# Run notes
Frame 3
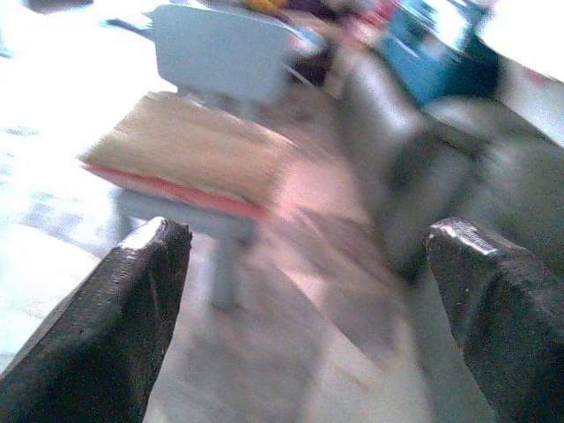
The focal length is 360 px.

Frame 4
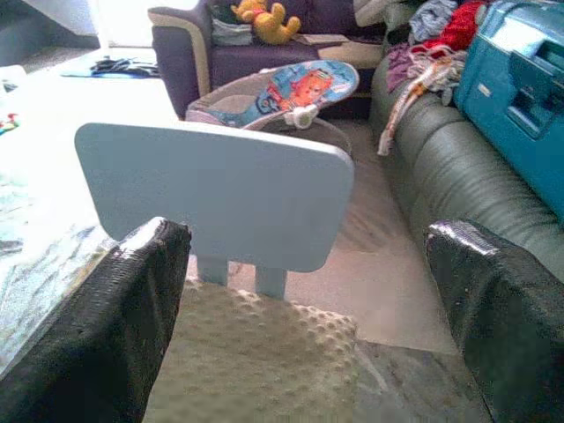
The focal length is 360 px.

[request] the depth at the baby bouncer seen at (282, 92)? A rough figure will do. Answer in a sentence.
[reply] As far as I can tell, the baby bouncer seen at (282, 92) is 1528 millimetres from the camera.
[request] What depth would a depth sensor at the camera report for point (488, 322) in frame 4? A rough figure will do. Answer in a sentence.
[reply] The z-distance from the camera to point (488, 322) in frame 4 is 76 millimetres.
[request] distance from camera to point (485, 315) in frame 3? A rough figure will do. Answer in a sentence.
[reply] The camera sees point (485, 315) in frame 3 at a depth of 77 millimetres.
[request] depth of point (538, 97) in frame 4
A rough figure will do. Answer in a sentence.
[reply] The distance between the lens and point (538, 97) in frame 4 is 681 millimetres.
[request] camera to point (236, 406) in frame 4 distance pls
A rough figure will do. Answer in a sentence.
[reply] The estimated depth of point (236, 406) in frame 4 from the camera is 424 millimetres.
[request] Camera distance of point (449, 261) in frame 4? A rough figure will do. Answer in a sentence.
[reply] The distance between the lens and point (449, 261) in frame 4 is 91 millimetres.
